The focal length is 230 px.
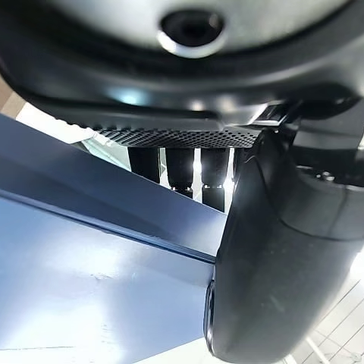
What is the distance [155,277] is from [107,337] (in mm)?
75

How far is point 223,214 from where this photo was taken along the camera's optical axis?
0.13 meters

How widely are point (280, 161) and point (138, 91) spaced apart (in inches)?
1.51

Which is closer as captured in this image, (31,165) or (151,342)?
(31,165)

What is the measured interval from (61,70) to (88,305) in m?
0.10

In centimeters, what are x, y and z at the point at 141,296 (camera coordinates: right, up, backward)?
(-2.1, -5.8, -11.7)

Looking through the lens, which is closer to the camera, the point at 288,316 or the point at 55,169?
the point at 288,316

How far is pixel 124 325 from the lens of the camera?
0.463 ft

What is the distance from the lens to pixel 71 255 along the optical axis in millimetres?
92

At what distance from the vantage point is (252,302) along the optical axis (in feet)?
0.23

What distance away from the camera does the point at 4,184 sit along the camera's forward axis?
0.07 meters

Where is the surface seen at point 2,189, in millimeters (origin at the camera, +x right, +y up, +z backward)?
(-52, -2, -72)

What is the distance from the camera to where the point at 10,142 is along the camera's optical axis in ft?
0.28

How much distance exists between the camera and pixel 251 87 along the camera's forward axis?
0.05m

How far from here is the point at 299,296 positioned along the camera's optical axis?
0.06 metres

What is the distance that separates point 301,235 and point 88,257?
7.9 centimetres

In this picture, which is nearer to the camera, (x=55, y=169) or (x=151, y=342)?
(x=55, y=169)
